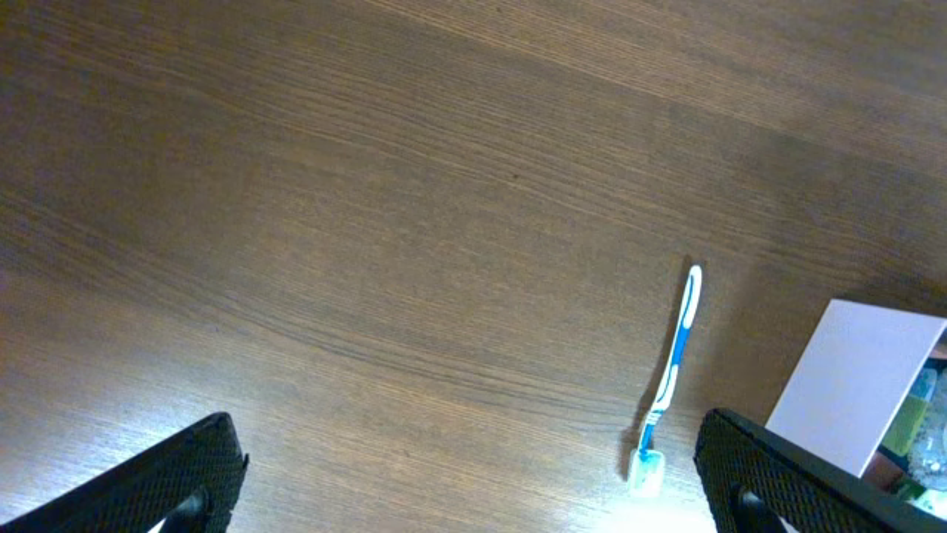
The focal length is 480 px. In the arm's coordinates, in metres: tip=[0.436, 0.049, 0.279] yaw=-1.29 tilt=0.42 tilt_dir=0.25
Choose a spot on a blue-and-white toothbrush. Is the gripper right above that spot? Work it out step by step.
Blue-and-white toothbrush: pixel (645, 478)
Going straight down, the gripper lands at: (468, 296)
Offset right in the picture: about 0.141 m
Offset up in the picture: about -0.143 m
Picture right, in the arm's axes = (cos(yaw), sin(yaw)) = (cos(-1.29), sin(-1.29)) = (0.277, -0.961)
Picture up, in the arm's axes = (-sin(yaw), cos(yaw)) = (0.961, 0.277)
Move = offset right * picture right + offset up * picture up = 0.141 * (0.277, -0.961) + (-0.143) * (0.961, 0.277) = (-0.098, -0.175) m
Goal = tip + move = (0.436, 0.049) + (-0.098, -0.175) = (0.338, -0.126) m
Distance to move = sqrt((-0.098)^2 + (-0.175)^2) = 0.201 m
Lined up (within 0.02 m)? 0.201 >= 0.02, so no
